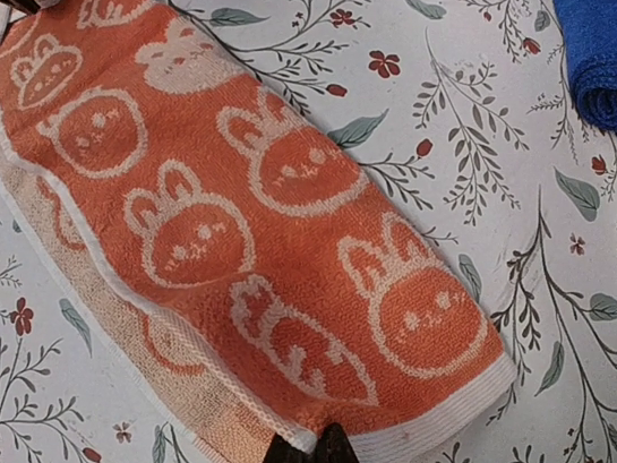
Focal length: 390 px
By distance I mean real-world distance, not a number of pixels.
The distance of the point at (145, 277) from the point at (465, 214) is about fourteen centimetres.
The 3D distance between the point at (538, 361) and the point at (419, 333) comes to seven centimetres.
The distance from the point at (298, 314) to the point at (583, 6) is twenty-one centimetres.
